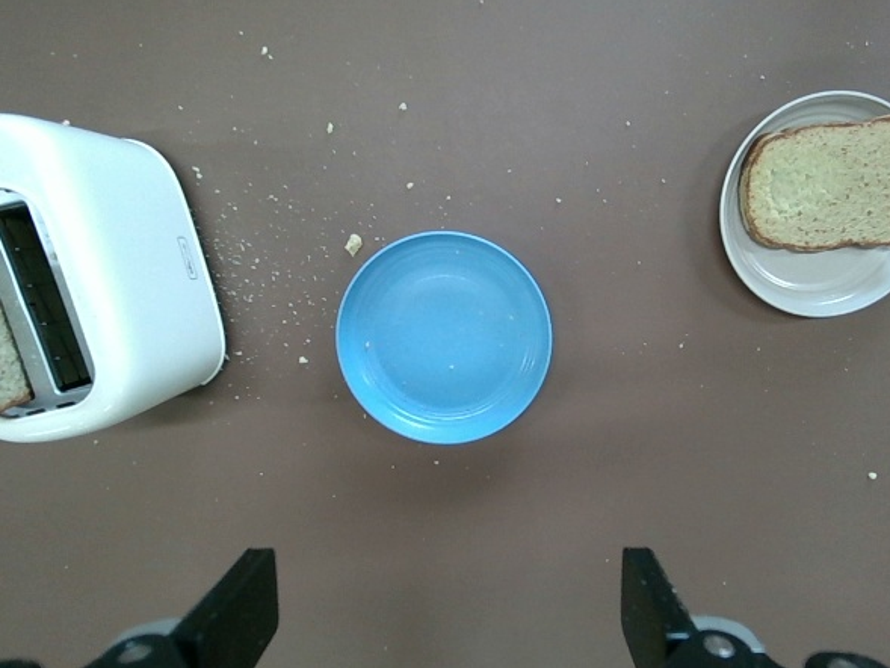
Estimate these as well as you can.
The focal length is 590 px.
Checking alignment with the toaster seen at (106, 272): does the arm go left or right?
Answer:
left
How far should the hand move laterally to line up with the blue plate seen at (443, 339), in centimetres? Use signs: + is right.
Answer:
-3.3
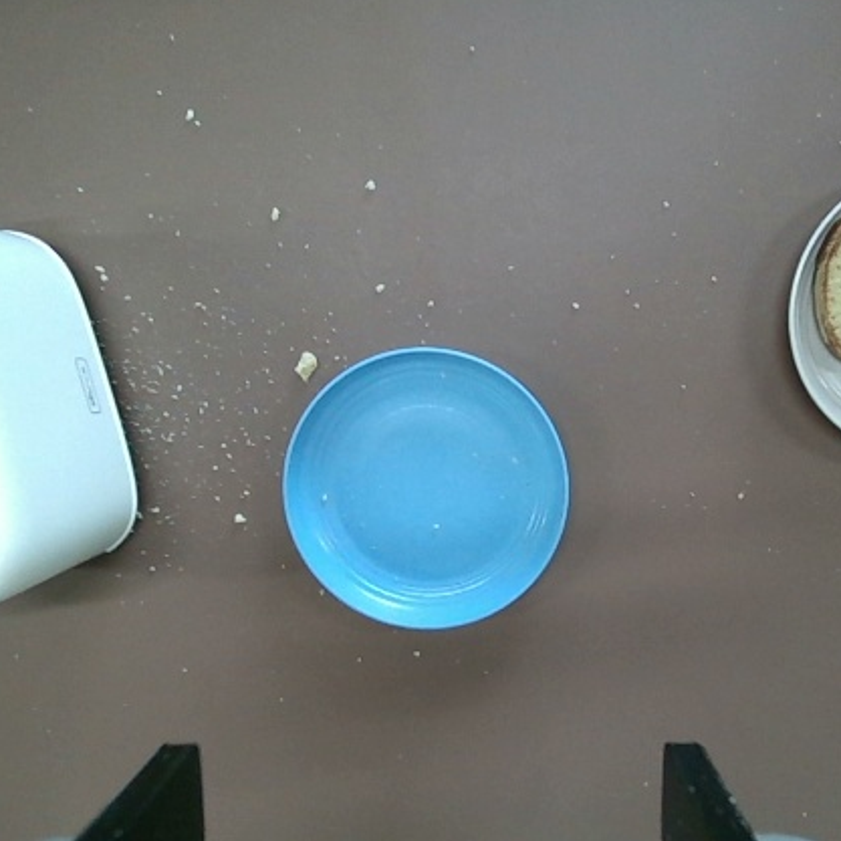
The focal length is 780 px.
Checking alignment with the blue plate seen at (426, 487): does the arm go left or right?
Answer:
left
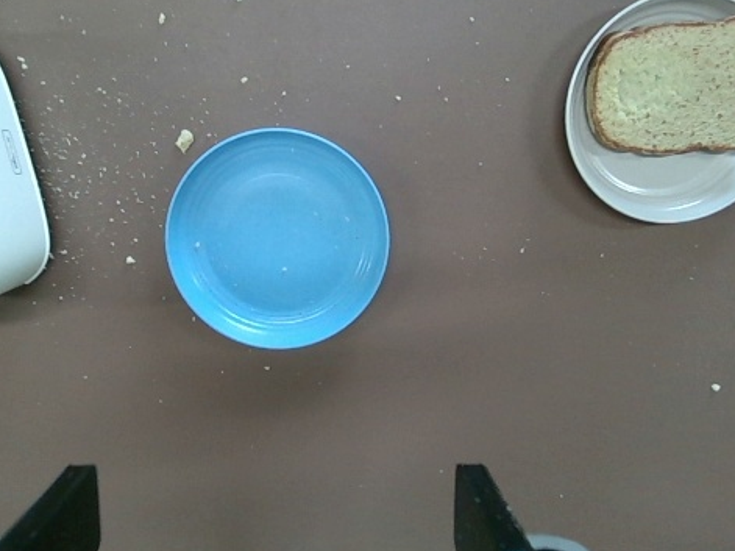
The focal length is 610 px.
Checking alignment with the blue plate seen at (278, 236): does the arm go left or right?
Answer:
left
